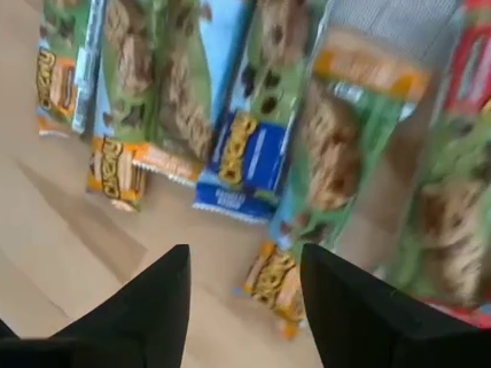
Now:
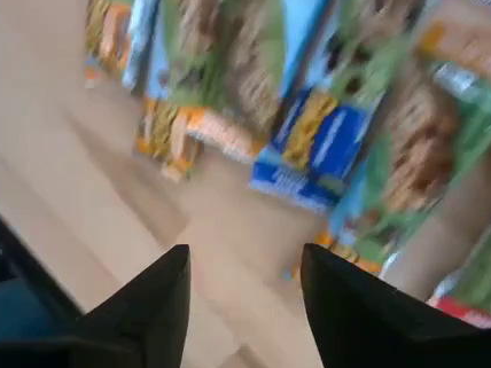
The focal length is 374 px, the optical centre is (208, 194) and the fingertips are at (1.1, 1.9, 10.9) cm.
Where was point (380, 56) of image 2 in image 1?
[286, 79]
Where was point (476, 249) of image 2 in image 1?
[397, 236]
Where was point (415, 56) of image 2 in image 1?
[315, 77]
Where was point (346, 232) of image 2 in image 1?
[283, 237]
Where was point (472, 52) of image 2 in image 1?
[357, 70]
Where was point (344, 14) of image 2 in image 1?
[253, 49]
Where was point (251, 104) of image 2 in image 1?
[187, 133]
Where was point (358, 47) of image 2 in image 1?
[267, 74]
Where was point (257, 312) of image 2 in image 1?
[218, 336]
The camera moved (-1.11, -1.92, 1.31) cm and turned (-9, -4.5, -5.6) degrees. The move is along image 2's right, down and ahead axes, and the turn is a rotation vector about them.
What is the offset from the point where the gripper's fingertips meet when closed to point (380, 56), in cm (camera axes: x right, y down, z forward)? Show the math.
Same point in image 1: (286, 79)
Lens distortion: small
With the camera's turn undone = (286, 79) rotated by (9, 4.5, 5.6) degrees = (338, 18)
Parallax in x = 338 − 380 = -42 px
Pixels from centre = 338 − 208 = 130 px
Depth = (focal length × move right − pixels from centre × move ahead) / parallax = (374 × (-1.11) − 130 × 1.31) / (-42) = (-415.14 − 170.3) / (-42) = -585.44 / (-42) = 13.9 cm
Right of the camera = (x − centre x) × depth / focal length = (380 − 208) × 13.9 / 374 = 6.4 cm
Down from the camera = (y − centre y) × depth / focal length = (56 − 194) × 13.9 / 374 = -5.1 cm
From the fingertips = (right, down, depth) − fingertips = (6.4, -5.1, 13.9) − (1.1, 1.9, 10.9) = (5.3, -7.0, 3.0) cm
If I closed now, would that point be between the fingertips? no
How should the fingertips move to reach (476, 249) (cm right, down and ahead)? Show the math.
Same point in image 1: (397, 236)
Lens distortion: small
With the camera's turn undone = (397, 236) rotated by (9, 4.5, 5.6) degrees = (431, 198)
Parallax in y = 198 − 249 = -51 px
Pixels from centre = 198 − 194 = 4 px
Depth = (focal length × move down − pixels from centre × move ahead) / parallax = (374 × (-1.92) − 4 × 1.31) / (-51) = (-718.08 − 5.24) / (-51) = -723.32 / (-51) = 14.2 cm
Right of the camera = (x − centre x) × depth / focal length = (476 − 208) × 14.2 / 374 = 10.2 cm
Down from the camera = (y − centre y) × depth / focal length = (249 − 194) × 14.2 / 374 = 2.1 cm
From the fingertips = (right, down, depth) − fingertips = (10.2, 2.1, 14.2) − (1.1, 1.9, 10.9) = (9.1, 0.2, 3.3) cm
If I closed now, would that point be between the fingertips? no
